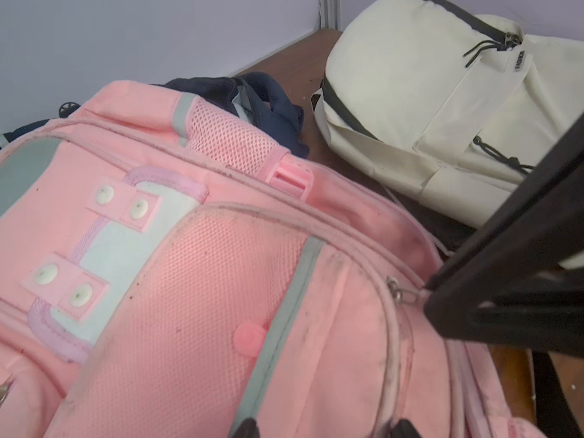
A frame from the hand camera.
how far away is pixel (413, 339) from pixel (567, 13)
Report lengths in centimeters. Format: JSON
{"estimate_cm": 44.3}
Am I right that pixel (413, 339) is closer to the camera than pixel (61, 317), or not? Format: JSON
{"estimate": true}
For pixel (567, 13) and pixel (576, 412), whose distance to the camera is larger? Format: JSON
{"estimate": "pixel (567, 13)"}
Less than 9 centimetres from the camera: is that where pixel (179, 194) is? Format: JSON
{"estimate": false}
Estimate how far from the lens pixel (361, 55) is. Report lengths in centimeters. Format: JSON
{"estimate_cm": 33.7}
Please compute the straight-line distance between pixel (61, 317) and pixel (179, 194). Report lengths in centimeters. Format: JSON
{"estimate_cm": 8.3}
